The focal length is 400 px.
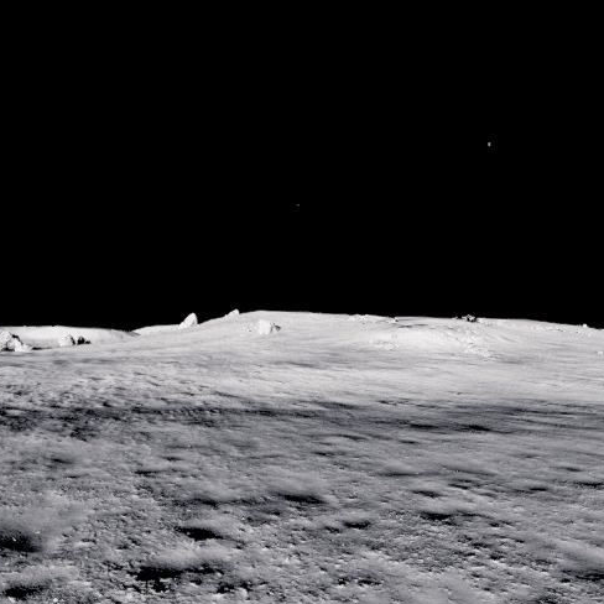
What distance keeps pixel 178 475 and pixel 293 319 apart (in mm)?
60920

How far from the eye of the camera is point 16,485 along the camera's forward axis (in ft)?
24.2

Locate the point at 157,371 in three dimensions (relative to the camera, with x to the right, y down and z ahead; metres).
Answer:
(-10.97, 5.56, 30.51)

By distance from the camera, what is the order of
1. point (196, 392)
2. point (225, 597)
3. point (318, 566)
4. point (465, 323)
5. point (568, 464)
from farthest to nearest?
1. point (465, 323)
2. point (196, 392)
3. point (568, 464)
4. point (318, 566)
5. point (225, 597)

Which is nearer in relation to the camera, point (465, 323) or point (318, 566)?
point (318, 566)

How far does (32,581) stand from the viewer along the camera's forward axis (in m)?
4.32

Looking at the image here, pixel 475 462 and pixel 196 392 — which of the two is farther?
pixel 196 392

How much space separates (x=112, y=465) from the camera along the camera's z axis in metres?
8.63

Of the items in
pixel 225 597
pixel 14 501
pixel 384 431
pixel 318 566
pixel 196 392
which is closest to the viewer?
pixel 225 597

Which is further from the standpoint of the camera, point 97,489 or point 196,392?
point 196,392

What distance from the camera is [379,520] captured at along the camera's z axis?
586 cm

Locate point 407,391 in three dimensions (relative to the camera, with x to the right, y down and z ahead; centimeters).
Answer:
(629, 543, 2276)

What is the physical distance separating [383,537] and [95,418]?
40.7 feet

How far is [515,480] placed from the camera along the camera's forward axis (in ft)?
25.4

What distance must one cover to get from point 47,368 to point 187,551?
3485 centimetres

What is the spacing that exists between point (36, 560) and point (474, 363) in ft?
118

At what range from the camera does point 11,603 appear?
3.94 metres

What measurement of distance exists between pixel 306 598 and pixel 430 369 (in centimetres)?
2999

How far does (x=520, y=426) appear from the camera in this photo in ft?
44.7

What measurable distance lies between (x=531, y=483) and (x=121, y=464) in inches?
344

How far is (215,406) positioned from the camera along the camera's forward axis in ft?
57.1

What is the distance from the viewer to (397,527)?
561 centimetres

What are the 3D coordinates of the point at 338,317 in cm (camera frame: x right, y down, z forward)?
(650, 314, 6868)
